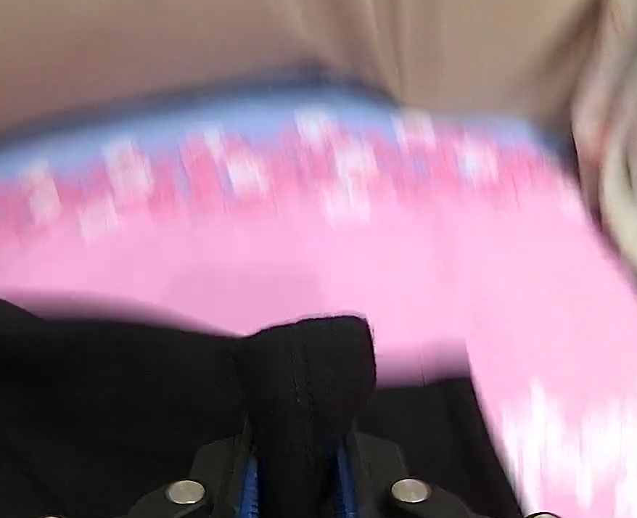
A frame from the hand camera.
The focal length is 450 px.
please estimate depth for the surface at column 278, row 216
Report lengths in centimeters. Approx. 31.9 cm
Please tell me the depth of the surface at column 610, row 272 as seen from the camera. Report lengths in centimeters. Approx. 26.8 cm
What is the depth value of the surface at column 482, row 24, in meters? Approx. 0.324 m
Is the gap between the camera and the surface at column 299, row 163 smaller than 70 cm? Yep
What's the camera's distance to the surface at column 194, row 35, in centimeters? Approx. 35.5 cm
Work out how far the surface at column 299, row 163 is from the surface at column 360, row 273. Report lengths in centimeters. Approx. 14.2 cm
